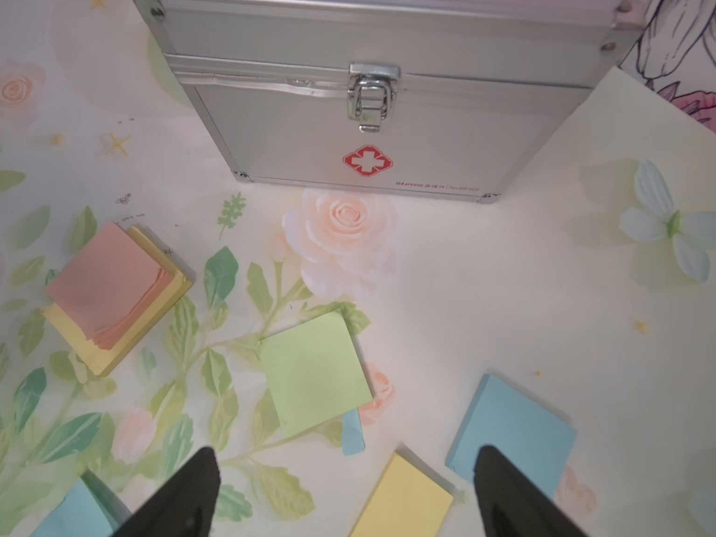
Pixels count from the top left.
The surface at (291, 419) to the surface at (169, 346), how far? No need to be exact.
~12 centimetres
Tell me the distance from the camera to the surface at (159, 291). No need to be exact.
~27 centimetres
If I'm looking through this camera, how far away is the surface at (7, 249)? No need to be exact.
~28 centimetres
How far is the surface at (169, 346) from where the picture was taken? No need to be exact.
~27 centimetres
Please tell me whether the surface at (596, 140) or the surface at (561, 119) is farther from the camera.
the surface at (596, 140)
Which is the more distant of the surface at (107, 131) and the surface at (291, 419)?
the surface at (107, 131)
